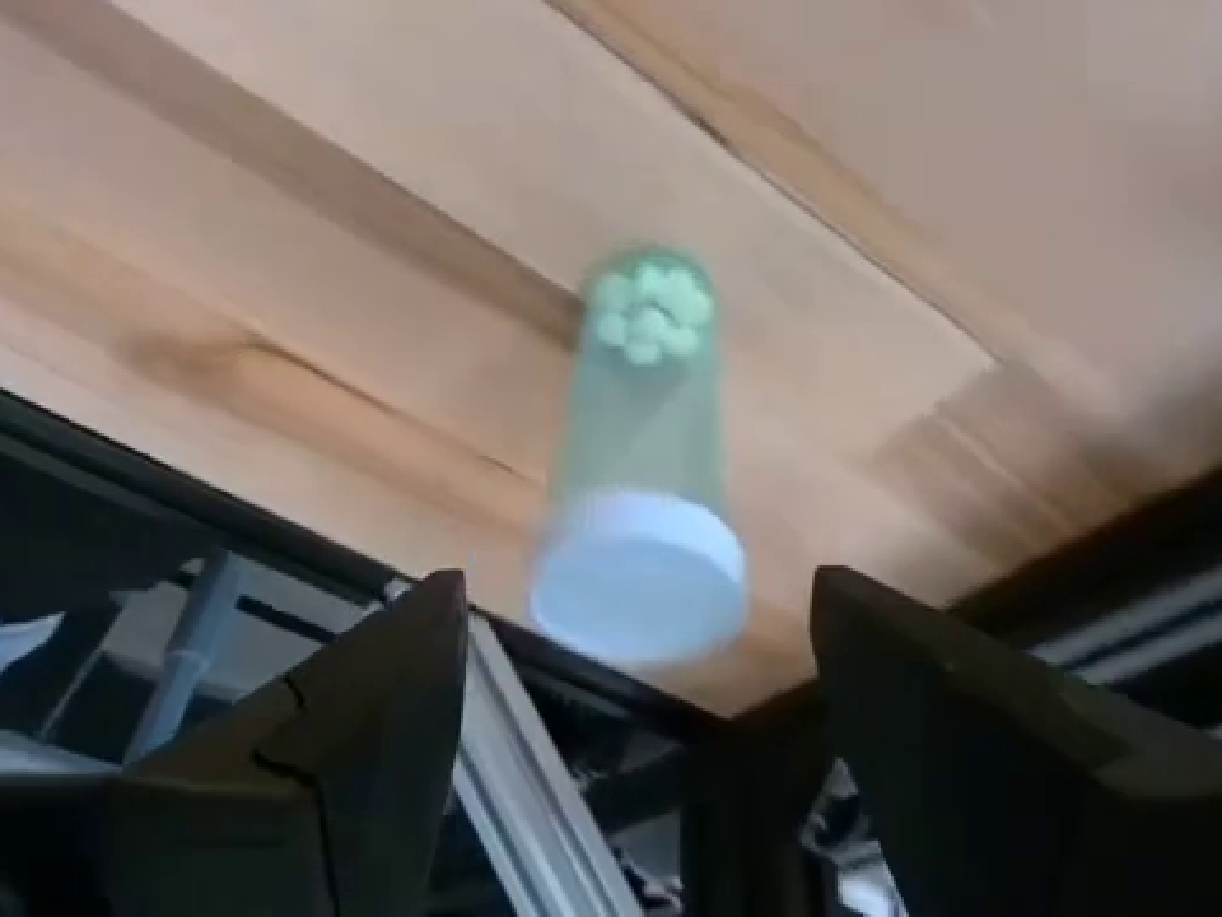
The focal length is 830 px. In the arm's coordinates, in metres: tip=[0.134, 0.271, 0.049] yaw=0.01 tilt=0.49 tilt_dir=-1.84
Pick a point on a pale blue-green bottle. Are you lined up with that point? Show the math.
Pale blue-green bottle: at (640, 564)
Spot straight below the gripper: (653, 598)
Gap right in the image ≈ -0.002 m
Gap up in the image ≈ 0.014 m
Image right, in the arm's axes = (cos(yaw), sin(yaw)) = (cos(0.01), sin(0.01)) = (1.000, 0.010)
Image up, in the arm's axes = (-sin(yaw), cos(yaw)) = (-0.010, 1.000)
Move = gap right * image right + gap up * image up = -0.002 * (1.000, 0.010) + 0.014 * (-0.010, 1.000) = (-0.002, 0.014) m
Target = tip + move = (0.134, 0.271) + (-0.002, 0.014) = (0.132, 0.285) m
Distance to move = sqrt((-0.002)^2 + 0.014^2) = 0.014 m
Lined up (within 0.02 m)? 0.014 < 0.02, so yes
